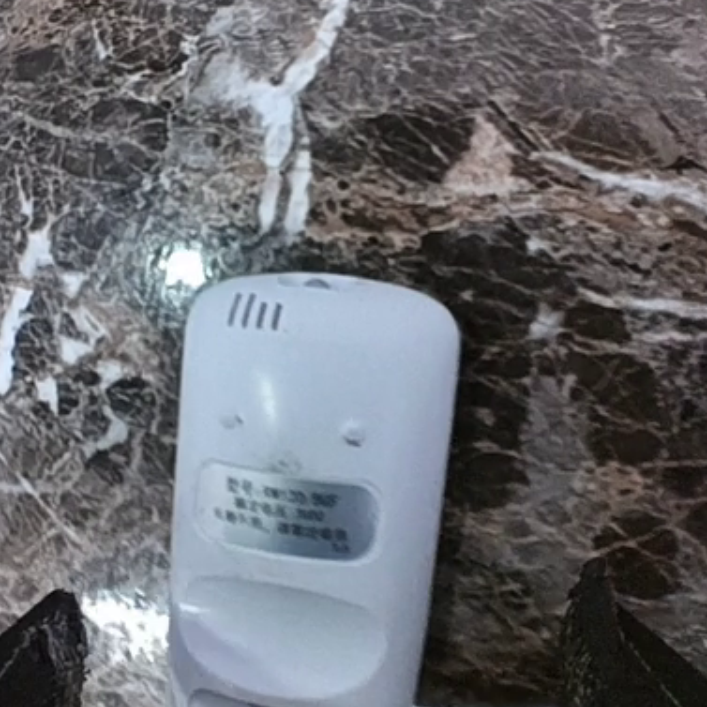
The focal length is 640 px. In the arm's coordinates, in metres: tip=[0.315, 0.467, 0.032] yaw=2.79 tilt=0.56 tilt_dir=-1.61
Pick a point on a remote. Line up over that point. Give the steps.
Remote: at (300, 492)
Spot straight below the gripper: (321, 628)
Offset right in the picture ~ -0.001 m
Offset up in the picture ~ 0.024 m
Picture right, in the arm's axes = (cos(yaw), sin(yaw)) = (cos(2.79), sin(2.79)) = (-0.939, 0.344)
Picture up, in the arm's axes = (-sin(yaw), cos(yaw)) = (-0.344, -0.939)
Move = offset right * picture right + offset up * picture up = -0.001 * (-0.939, 0.344) + 0.024 * (-0.344, -0.939) = (-0.007, -0.023) m
New position = tip + move = (0.315, 0.467) + (-0.007, -0.023) = (0.308, 0.444) m
Distance to move = sqrt((-0.007)**2 + (-0.023)**2) = 0.024 m
Already lined up (within 0.02 m)? 0.024 >= 0.02, so no
